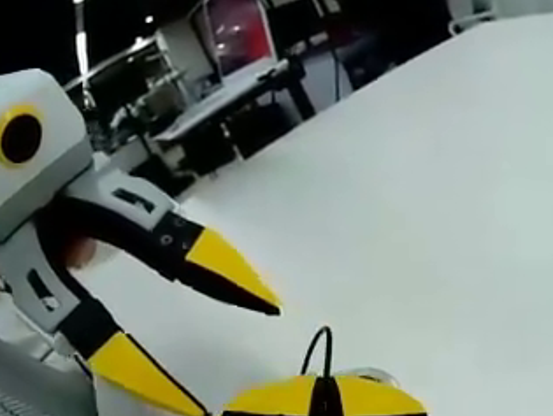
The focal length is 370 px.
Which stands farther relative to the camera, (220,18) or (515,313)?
(220,18)

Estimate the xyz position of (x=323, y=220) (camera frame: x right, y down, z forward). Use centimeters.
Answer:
(4.1, 1.1, 32.2)

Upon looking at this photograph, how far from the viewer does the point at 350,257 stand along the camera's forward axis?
10.26 inches

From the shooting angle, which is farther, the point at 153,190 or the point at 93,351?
the point at 153,190

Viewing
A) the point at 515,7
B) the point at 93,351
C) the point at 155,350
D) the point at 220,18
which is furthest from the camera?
the point at 515,7

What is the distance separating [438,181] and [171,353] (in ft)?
0.833

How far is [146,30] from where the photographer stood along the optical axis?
4.301m

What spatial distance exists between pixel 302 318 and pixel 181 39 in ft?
16.206

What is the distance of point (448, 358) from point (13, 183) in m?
0.222

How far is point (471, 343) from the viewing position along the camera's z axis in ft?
0.506

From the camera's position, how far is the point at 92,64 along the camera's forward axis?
163.65 inches

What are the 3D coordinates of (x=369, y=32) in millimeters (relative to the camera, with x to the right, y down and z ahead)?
(453, -890, 1691)

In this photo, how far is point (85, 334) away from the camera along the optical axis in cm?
13.2

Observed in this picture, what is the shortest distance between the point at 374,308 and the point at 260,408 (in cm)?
14.1

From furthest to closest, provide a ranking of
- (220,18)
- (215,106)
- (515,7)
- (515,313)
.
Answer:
1. (515,7)
2. (220,18)
3. (215,106)
4. (515,313)

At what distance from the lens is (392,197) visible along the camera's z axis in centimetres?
30.0

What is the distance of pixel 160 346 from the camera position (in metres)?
0.275

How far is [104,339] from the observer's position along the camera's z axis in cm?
13.1

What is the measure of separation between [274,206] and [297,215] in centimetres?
4.8

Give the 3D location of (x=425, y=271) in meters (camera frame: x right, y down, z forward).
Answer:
(0.090, 0.040, 0.212)

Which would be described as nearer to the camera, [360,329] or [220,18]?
[360,329]

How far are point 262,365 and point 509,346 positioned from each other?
14.0cm

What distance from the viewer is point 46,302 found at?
13.9cm
